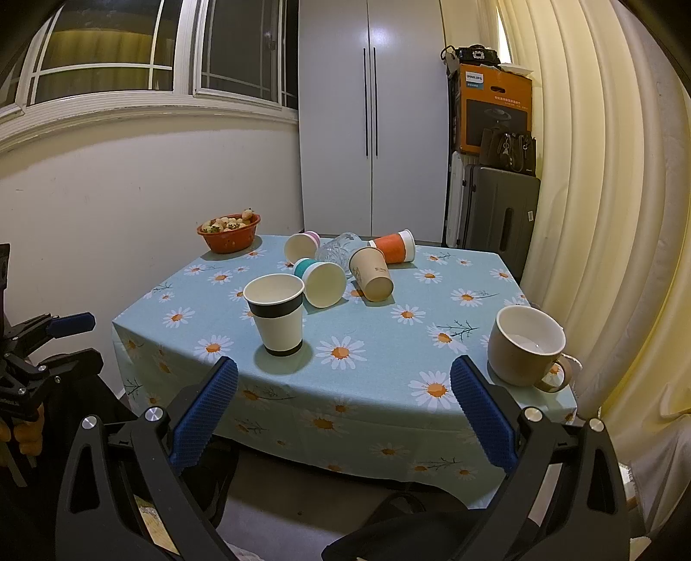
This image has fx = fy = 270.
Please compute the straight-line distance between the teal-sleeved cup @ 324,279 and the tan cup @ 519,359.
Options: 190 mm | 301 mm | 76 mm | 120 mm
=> 301 mm
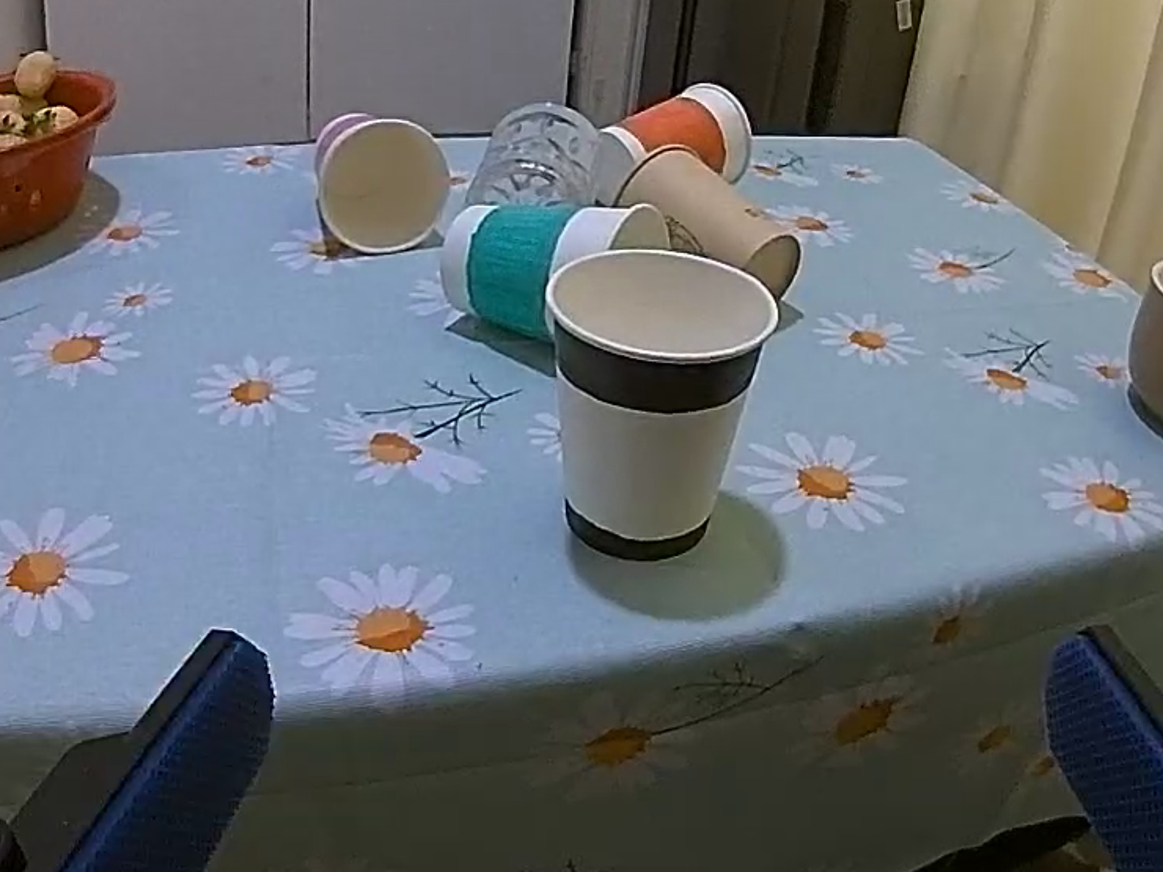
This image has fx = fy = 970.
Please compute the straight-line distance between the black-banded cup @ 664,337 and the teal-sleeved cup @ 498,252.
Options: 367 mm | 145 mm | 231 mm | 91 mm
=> 145 mm
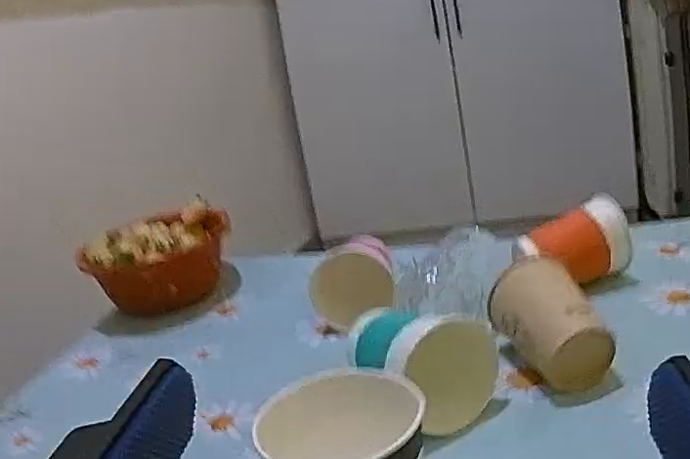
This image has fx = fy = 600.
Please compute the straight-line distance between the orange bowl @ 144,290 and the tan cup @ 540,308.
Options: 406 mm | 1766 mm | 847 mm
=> 406 mm
